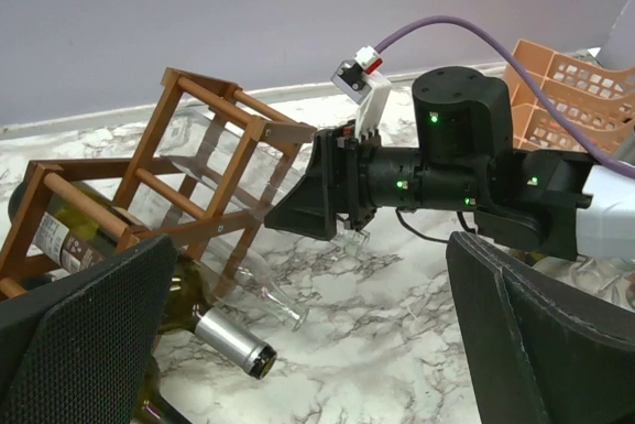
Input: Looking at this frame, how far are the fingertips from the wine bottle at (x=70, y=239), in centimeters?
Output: approximately 34.9 cm
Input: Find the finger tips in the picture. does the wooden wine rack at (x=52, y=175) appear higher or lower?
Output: higher
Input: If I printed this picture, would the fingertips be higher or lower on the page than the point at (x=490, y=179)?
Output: lower
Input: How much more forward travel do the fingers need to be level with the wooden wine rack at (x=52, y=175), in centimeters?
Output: approximately 17.8 cm
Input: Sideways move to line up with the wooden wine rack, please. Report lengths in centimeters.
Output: left 22.6 cm
